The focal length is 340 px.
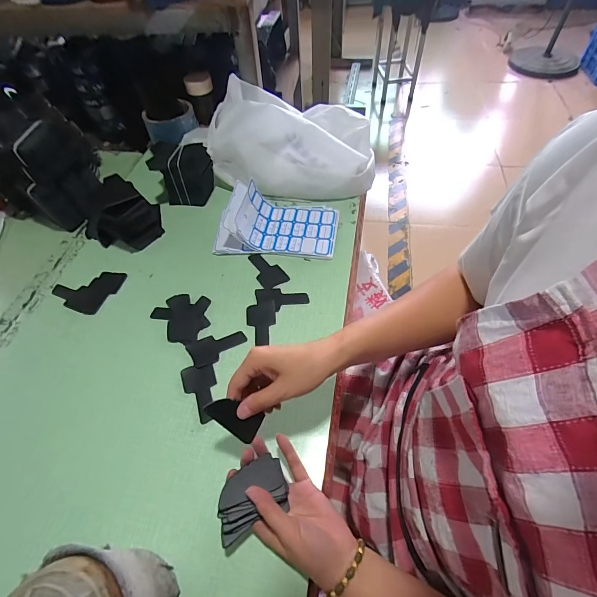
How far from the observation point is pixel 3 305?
56.8 centimetres

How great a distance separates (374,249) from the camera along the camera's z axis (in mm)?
1589

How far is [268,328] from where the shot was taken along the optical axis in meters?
0.520

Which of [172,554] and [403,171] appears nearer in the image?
[172,554]

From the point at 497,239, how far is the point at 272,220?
1.379ft

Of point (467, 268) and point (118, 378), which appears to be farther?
point (118, 378)

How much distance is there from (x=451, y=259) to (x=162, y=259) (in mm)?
1306

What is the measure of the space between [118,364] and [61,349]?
0.319ft

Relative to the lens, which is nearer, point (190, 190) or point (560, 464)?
point (560, 464)

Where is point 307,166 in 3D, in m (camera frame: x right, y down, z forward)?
(0.017, -0.250, 0.655)

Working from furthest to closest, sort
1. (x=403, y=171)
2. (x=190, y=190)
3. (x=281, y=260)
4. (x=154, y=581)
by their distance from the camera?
(x=403, y=171) > (x=190, y=190) > (x=281, y=260) > (x=154, y=581)

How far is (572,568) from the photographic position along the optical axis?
17.3 cm

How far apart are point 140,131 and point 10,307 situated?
51.5 cm

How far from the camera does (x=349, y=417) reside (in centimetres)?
48.9

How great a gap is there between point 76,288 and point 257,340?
0.333 meters

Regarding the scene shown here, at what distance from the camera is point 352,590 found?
0.313 metres

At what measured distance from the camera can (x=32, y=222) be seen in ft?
2.249

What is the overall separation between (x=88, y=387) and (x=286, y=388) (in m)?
0.310

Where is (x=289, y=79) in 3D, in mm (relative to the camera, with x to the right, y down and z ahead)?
(-27, -667, 1056)

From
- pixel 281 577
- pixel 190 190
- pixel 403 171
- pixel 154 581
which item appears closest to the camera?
pixel 154 581

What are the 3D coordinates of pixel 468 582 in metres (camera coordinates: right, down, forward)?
(0.139, 0.233, 0.281)

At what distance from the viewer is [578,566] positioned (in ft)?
0.563

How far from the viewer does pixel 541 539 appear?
0.191 metres
